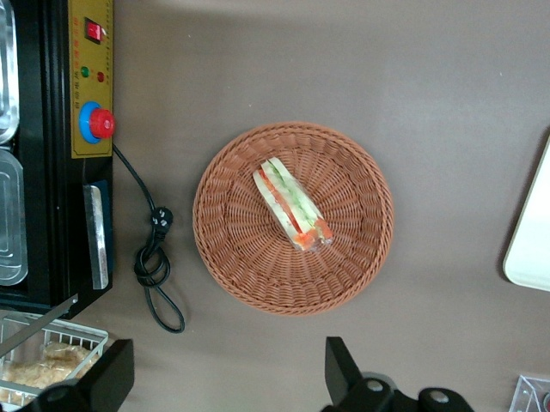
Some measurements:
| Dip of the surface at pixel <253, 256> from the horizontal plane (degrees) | 1 |
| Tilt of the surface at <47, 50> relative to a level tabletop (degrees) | 58 |
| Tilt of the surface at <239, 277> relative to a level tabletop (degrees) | 58 |
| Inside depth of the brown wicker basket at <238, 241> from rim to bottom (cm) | 4 |
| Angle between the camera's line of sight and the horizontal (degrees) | 79 |
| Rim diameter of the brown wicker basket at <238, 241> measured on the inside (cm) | 27 |
